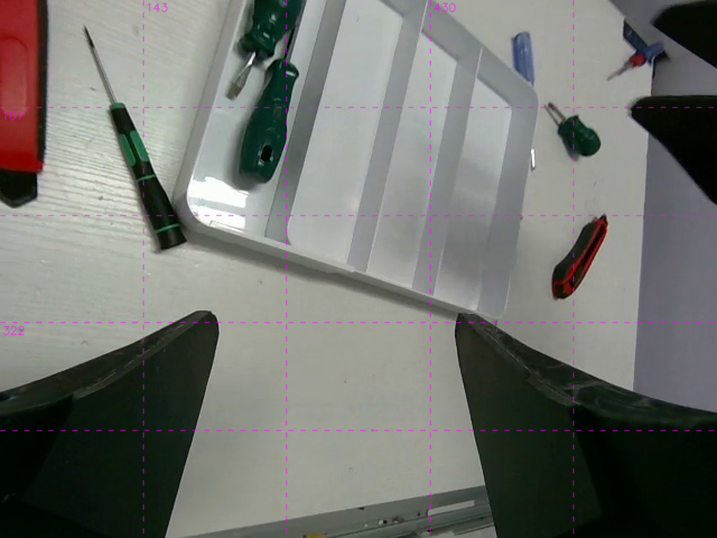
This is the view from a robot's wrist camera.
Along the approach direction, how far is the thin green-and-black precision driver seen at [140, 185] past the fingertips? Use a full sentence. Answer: The along-axis distance from the fingertips to the thin green-and-black precision driver seen at [140, 185] works out to 0.143 meters.
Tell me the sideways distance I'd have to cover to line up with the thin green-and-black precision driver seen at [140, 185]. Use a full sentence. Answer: For the fingers to line up with the thin green-and-black precision driver seen at [140, 185], the hand should shift 0.133 meters to the left.
